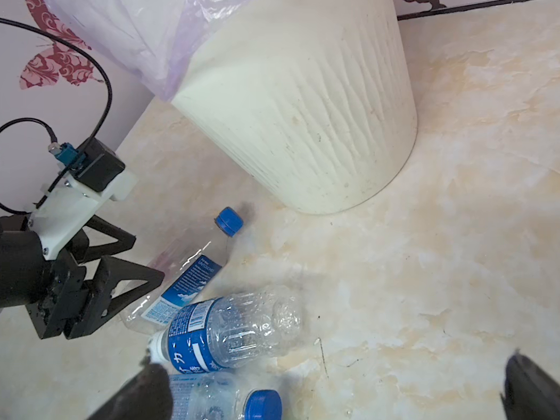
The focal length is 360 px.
(1) When you look at this photo, can you tell me which of the two, point (470, 106) or the cream bin near (299, 119), is positioned farther away from the camera that took it? Answer in a sentence.
Solution: I'd go with point (470, 106).
(2) When you look at this photo, can you tell me which of the two, point (98, 147) or point (440, 89), is positioned farther away from the camera that took it? Answer in a sentence.
Solution: I'd go with point (440, 89).
(3) When you look at this photo, can you tell me which of the two, point (530, 371) or point (484, 202), is positioned farther away from the camera that took it? Answer in a sentence.
Solution: I'd go with point (484, 202).
